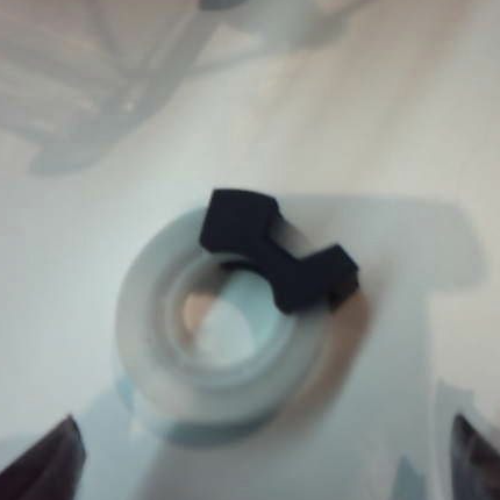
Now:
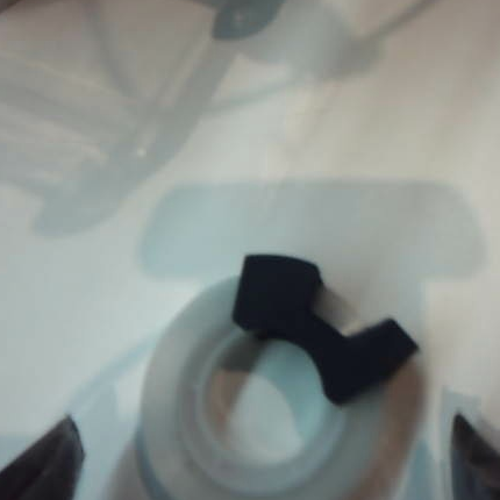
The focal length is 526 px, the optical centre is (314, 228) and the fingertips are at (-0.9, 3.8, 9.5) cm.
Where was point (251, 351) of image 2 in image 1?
[218, 279]
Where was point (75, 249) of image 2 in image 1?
[65, 189]
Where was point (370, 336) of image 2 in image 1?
[317, 257]
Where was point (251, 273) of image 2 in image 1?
[218, 204]
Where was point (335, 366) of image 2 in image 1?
[286, 282]
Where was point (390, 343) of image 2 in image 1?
[334, 264]
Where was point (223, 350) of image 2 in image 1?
[192, 273]
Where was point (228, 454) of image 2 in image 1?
[191, 360]
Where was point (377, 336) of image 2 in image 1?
[323, 257]
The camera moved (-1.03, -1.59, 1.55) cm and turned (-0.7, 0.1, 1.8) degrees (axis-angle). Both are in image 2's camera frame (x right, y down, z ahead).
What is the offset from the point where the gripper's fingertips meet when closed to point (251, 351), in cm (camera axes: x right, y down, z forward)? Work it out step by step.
In image 1: (218, 279)
Lens distortion: small
Without the rotation = (218, 279) rotated by (0.7, -0.1, -1.8) degrees = (219, 276)
Parallax in y = 276 - 351 = -75 px
Pixels from centre = 276 - 228 = 48 px
Depth = (focal length * move down - pixels from centre * move ahead) / parallax = (526 * (-1.59) - 48 * 1.55) / (-75) = (-836.34 - 74.4) / (-75) = -910.74 / (-75) = 12.1 cm
Right of the camera = (x - centre x) * depth / focal length = (251 - 314) * 12.1 / 526 = -1.4 cm
Down from the camera = (y - centre y) * depth / focal length = (351 - 228) * 12.1 / 526 = 2.8 cm
From the fingertips = (right, down, depth) - fingertips = (-1.4, 2.8, 12.1) - (-0.9, 3.8, 9.5) = (-0.5, -1.0, 2.6) cm
If I closed now, would that point be between the fingertips? no
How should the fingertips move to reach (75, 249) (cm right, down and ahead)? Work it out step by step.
In image 1: (65, 189)
Lens distortion: small
Without the rotation = (65, 189) rotated by (0.7, -0.1, -1.8) degrees = (62, 190)
Parallax in y = 190 - 249 = -59 px
Pixels from centre = 190 - 228 = -38 px
Depth = (focal length * move down - pixels from centre * move ahead) / parallax = (526 * (-1.59) - (-38) * 1.55) / (-59) = (-836.34 - (-58.9)) / (-59) = -777.44 / (-59) = 13.2 cm
Right of the camera = (x - centre x) * depth / focal length = (75 - 314) * 13.2 / 526 = -6.0 cm
Down from the camera = (y - centre y) * depth / focal length = (249 - 228) * 13.2 / 526 = 0.5 cm
From the fingertips = (right, down, depth) - fingertips = (-6.0, 0.5, 13.2) - (-0.9, 3.8, 9.5) = (-5.1, -3.3, 3.7) cm
If I closed now, would that point be between the fingertips? no
